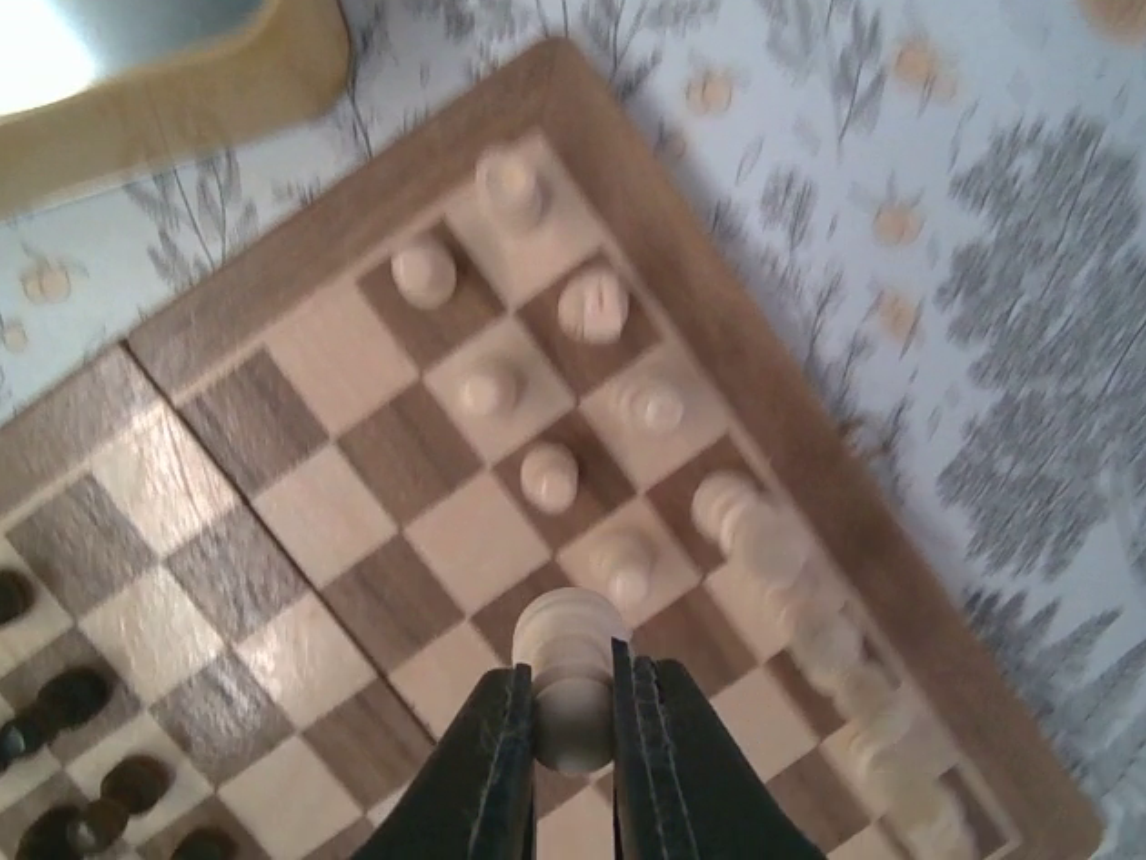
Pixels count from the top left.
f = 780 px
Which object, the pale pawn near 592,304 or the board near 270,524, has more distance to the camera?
The board
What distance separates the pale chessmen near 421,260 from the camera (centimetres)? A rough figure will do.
20 centimetres
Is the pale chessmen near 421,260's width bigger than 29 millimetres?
No
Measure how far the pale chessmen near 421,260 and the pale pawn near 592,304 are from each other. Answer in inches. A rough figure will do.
2 inches
